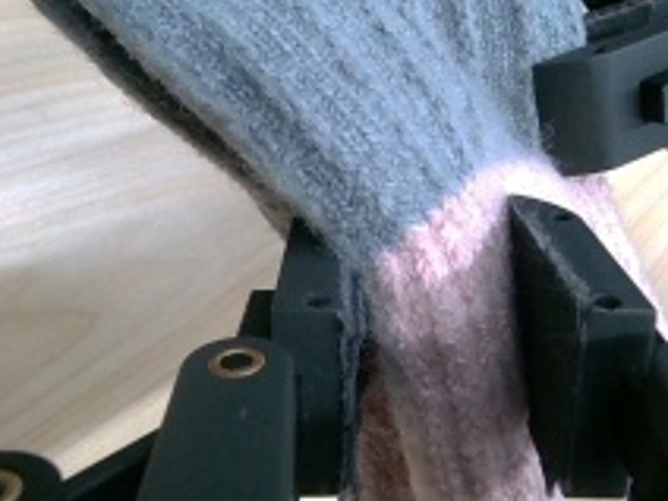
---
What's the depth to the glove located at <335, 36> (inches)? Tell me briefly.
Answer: Depth: 3.7 inches.
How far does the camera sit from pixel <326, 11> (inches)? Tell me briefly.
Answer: 3.7 inches, roughly.
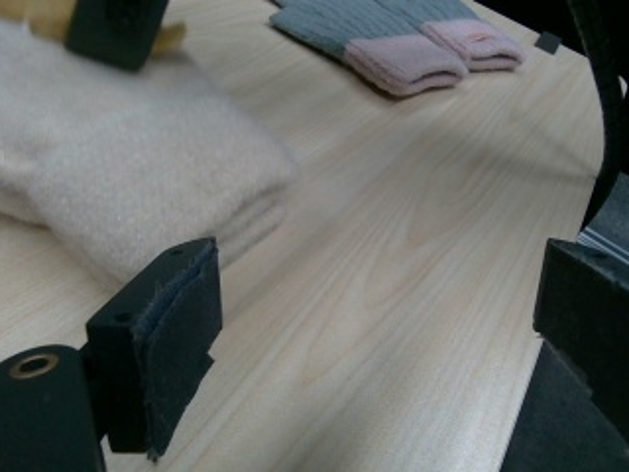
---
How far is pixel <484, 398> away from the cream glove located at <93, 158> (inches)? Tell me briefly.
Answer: The distance is about 6.3 inches.
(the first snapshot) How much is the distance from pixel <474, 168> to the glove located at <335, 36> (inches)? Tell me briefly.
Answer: Just about 1.1 inches.
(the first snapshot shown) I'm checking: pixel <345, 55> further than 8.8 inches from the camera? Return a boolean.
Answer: False
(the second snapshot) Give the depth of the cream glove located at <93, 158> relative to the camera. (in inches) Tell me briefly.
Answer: I'd estimate 5.7 inches.
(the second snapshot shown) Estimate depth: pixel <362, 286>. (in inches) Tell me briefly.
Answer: It's roughly 6.9 inches from the lens.
